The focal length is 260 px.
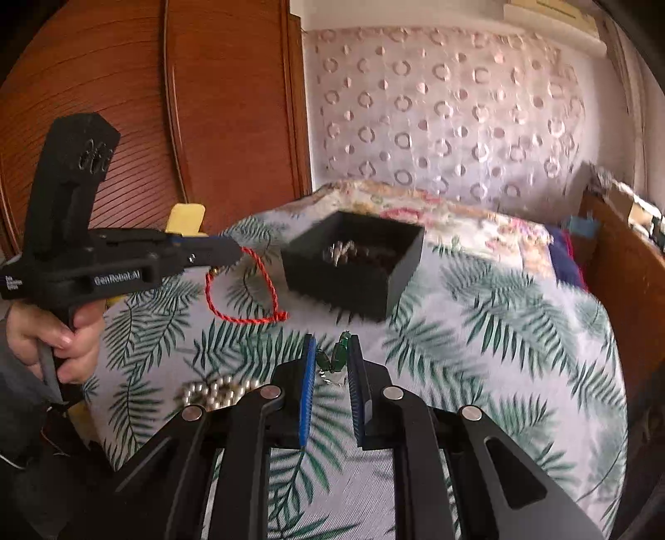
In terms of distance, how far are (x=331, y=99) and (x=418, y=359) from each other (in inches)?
91.52

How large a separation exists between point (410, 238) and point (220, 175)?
0.941m

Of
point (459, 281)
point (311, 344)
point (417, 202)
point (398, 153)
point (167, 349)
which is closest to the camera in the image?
point (311, 344)

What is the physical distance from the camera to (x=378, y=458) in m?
0.146

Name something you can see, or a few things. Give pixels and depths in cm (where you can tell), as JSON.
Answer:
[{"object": "green-stone necklace", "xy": [335, 357]}, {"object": "wooden headboard", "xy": [146, 125], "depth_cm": 59.0}, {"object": "red cord", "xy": [275, 300]}, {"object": "black jewelry box", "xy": [353, 270], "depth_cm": 23.3}]

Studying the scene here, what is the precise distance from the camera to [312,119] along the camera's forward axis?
2034 mm

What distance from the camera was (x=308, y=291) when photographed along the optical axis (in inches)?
11.37

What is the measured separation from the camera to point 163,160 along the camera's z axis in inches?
28.06

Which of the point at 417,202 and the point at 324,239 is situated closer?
the point at 324,239

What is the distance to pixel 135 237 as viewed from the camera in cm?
15.0

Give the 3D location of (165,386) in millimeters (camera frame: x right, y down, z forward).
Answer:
(-163, 104, 198)

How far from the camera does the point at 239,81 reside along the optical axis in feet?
2.688

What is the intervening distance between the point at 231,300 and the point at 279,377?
235 millimetres

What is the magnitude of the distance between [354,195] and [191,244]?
1.283m

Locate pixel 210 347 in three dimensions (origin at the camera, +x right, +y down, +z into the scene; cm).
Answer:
(-12.5, 7.0, 23.9)

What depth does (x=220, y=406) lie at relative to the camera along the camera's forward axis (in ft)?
0.573

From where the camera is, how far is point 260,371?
0.707 feet

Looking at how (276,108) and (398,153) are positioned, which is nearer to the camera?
(276,108)
